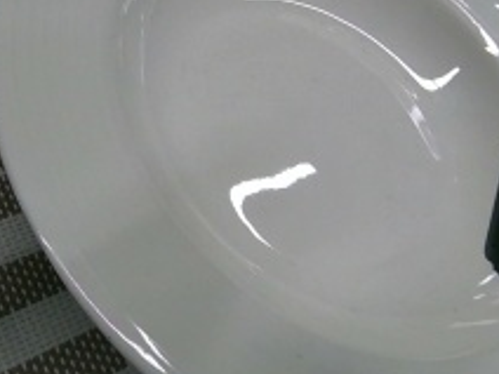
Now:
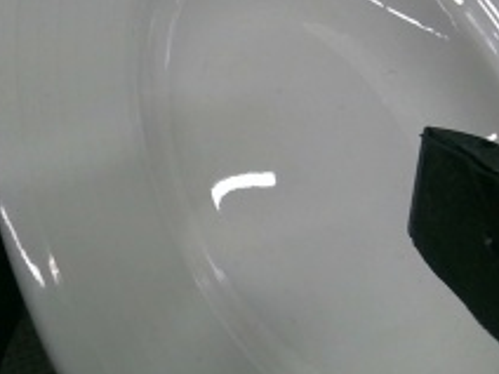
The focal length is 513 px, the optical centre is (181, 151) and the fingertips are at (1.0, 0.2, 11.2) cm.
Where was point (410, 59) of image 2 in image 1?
[378, 23]
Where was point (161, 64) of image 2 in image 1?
[138, 81]
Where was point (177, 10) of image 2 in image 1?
[143, 27]
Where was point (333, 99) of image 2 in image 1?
[308, 73]
